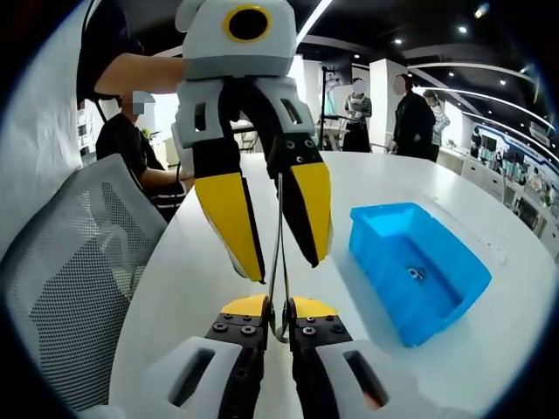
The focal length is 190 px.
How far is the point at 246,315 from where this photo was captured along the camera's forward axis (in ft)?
0.260

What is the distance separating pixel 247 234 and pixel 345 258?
16.9cm

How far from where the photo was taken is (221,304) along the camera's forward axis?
157 mm

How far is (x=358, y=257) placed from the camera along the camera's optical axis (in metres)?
0.198

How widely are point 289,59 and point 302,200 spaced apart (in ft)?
0.327

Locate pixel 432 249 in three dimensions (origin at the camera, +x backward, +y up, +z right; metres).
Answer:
(-0.181, -0.047, 0.203)

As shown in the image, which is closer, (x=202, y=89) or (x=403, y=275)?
(x=202, y=89)

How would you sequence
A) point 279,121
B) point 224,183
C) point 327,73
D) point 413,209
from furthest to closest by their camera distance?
point 327,73 → point 413,209 → point 279,121 → point 224,183

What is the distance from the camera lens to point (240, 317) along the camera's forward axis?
0.078 meters

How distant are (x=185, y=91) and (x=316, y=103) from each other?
178.40 inches

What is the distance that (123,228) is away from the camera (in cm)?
20.2

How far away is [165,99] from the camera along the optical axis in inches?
123.91

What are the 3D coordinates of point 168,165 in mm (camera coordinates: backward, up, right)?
(-3341, 1034, -2394)

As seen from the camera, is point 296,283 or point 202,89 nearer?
point 202,89

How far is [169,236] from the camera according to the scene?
24.6cm

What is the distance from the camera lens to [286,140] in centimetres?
9.2

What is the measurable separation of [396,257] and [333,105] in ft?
6.099

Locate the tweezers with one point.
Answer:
(279,235)
